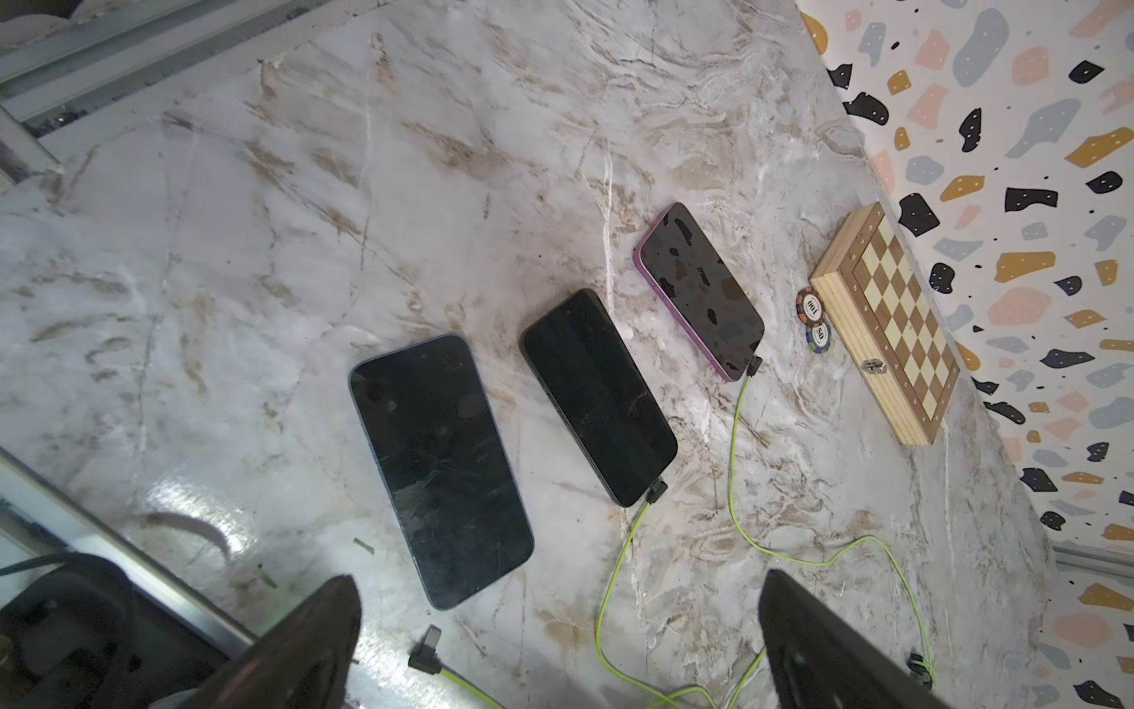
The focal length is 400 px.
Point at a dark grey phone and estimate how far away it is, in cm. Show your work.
Position in the image: (415, 390)
Edges: (402, 349), (487, 585)
Apparent size = √((487 - 402)² + (585 - 349)²) = 251 px
Actual size ≈ 14.4 cm
Depth = focal length × actual size / apparent size = 400 × 14.4 / 251 = 22.9 cm
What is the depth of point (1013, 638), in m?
0.583
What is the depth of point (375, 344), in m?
0.234
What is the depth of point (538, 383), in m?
0.276
